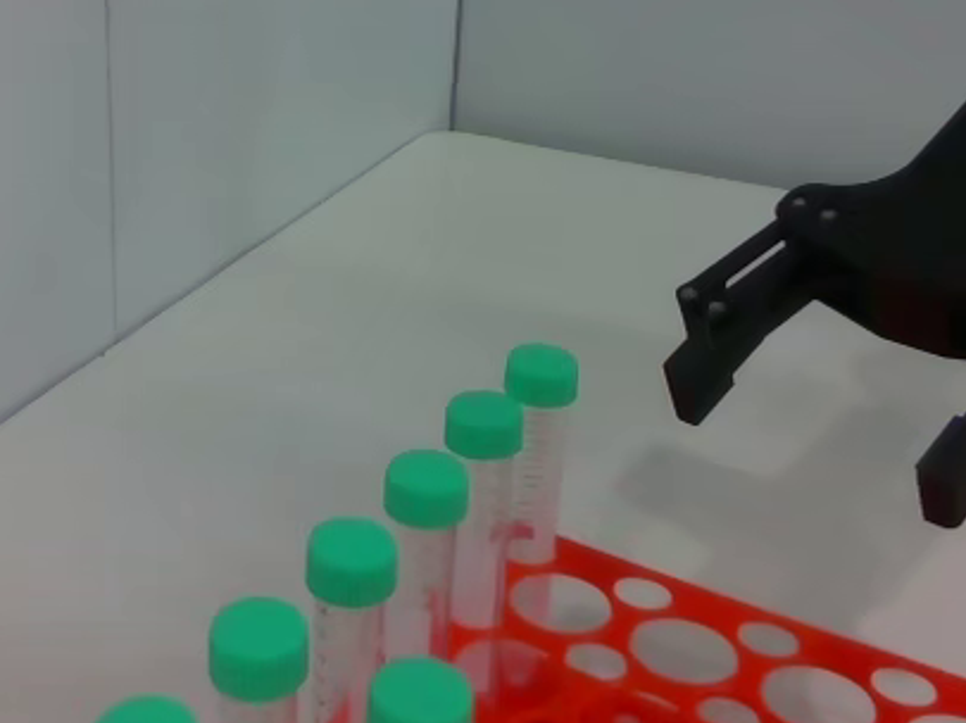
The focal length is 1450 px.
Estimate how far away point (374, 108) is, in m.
0.861
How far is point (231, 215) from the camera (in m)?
0.733
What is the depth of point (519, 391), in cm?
39.7
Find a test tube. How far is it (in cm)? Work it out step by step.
Pixel: (255, 643)
Opposite edges: (212, 682), (303, 682)
Size in the image = 303 − 212 = 91 px
Physical size ≈ 1.8 cm
Depth = focal length × physical size / size in the image = 1450 × 1.8 / 91 = 28.7 cm
